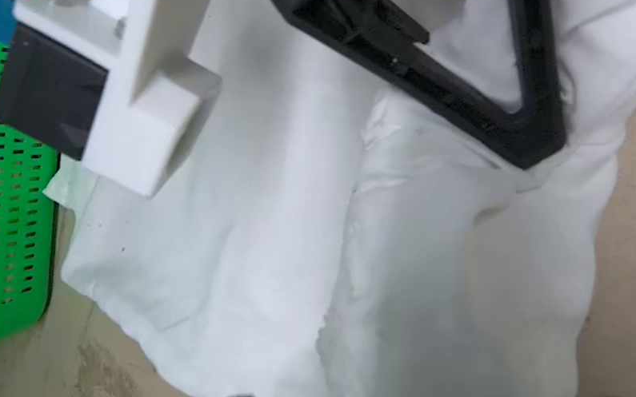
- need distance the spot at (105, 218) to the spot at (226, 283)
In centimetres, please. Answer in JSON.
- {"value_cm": 9.5}
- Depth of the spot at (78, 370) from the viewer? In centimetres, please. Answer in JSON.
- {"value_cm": 42.5}
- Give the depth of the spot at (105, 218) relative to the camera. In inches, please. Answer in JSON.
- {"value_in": 12.8}
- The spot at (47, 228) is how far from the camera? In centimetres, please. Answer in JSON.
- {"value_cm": 43.0}
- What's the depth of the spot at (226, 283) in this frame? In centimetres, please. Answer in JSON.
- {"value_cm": 26.6}
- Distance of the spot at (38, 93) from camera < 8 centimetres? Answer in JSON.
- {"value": false}
